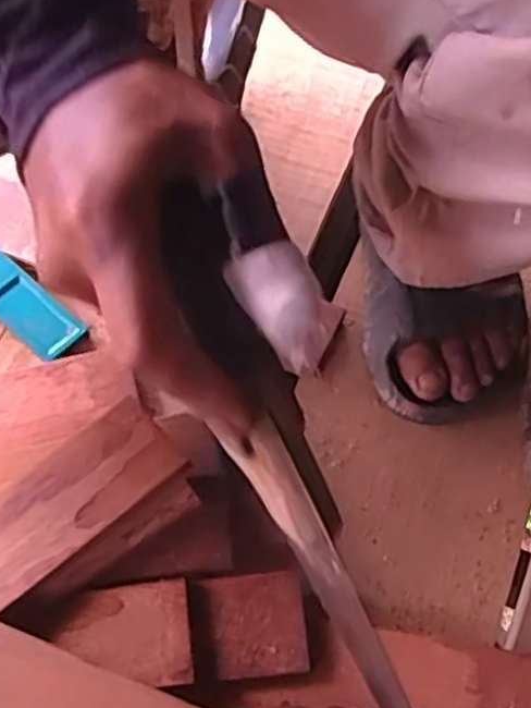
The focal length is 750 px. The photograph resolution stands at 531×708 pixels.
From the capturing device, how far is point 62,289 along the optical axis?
0.859 ft

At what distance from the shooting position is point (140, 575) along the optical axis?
0.463 meters

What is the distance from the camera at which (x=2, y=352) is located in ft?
1.936

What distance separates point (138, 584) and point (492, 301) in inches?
12.81

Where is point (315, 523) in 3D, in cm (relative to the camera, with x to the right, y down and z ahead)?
(1.8, 6.2, 26.8)

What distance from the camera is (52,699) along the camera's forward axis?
399 millimetres

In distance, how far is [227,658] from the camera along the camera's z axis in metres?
0.438

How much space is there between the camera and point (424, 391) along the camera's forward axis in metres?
0.539

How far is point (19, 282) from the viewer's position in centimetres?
60.2

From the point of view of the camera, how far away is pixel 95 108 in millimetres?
261

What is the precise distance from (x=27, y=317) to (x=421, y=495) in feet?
1.058

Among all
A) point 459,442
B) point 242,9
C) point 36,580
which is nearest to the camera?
point 36,580

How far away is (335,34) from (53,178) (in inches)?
7.47

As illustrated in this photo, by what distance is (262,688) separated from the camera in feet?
1.458

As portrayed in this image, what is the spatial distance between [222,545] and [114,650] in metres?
0.093

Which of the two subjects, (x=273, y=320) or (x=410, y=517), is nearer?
(x=273, y=320)

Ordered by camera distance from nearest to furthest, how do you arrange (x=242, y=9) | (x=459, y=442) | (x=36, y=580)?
1. (x=36, y=580)
2. (x=459, y=442)
3. (x=242, y=9)

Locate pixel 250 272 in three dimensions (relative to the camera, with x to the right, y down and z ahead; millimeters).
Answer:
(-5, -26, 259)

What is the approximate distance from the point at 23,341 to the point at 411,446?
0.988ft

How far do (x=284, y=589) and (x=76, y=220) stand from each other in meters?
0.295

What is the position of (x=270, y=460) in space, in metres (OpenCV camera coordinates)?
(0.002, 0.039, 0.268)

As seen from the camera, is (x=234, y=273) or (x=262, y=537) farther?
(x=262, y=537)

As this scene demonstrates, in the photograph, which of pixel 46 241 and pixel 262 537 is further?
pixel 262 537
